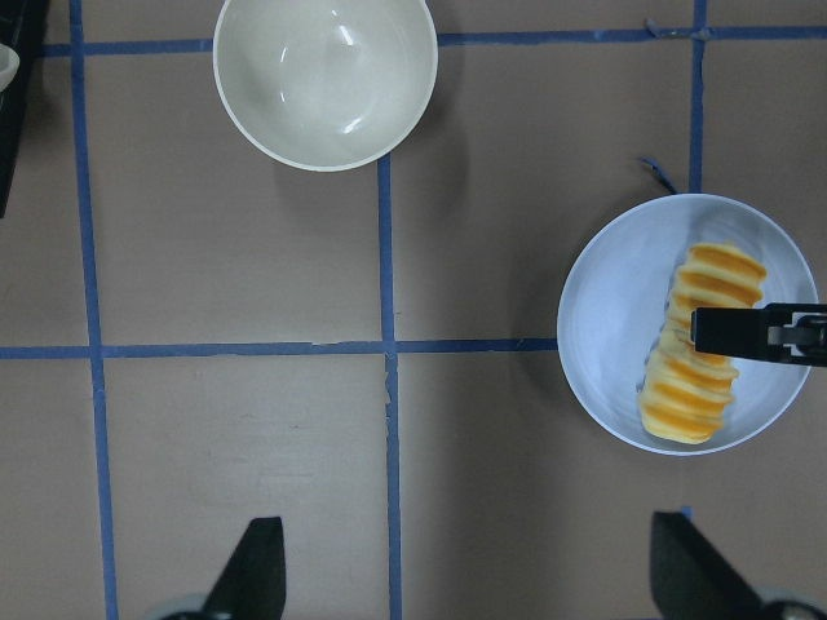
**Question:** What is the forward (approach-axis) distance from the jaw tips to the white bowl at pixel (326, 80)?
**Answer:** 0.324 m

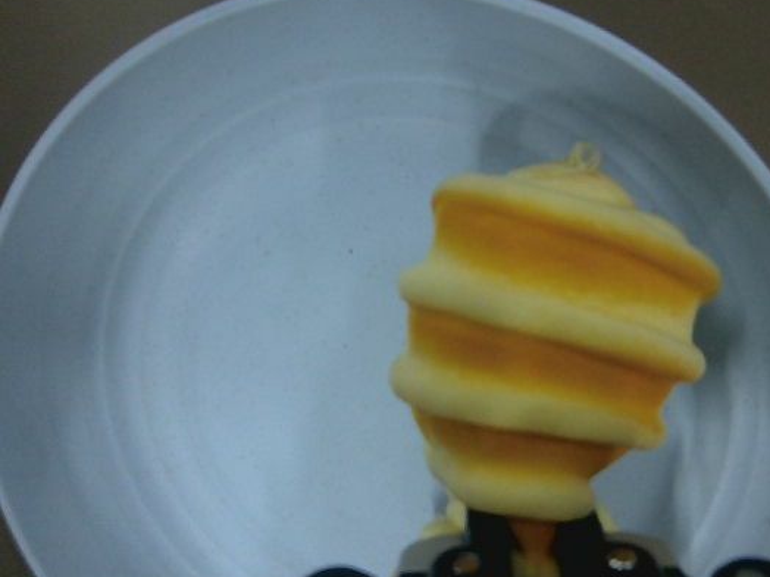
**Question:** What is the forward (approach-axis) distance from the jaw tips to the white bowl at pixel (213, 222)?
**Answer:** 0.018 m

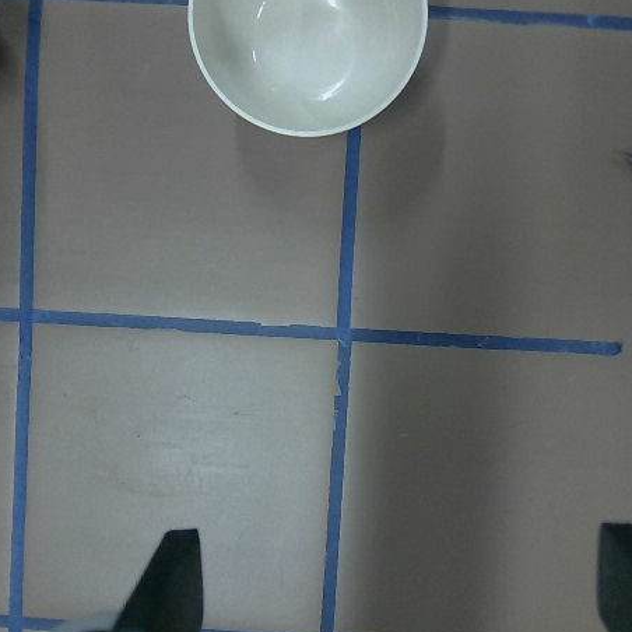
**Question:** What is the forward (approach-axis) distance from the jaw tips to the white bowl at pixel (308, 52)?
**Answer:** 0.332 m

